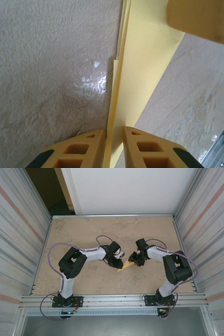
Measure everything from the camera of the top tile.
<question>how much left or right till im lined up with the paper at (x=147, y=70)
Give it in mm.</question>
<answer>25 mm right.</answer>
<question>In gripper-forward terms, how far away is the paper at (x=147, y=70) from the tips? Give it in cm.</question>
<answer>2.2 cm.</answer>
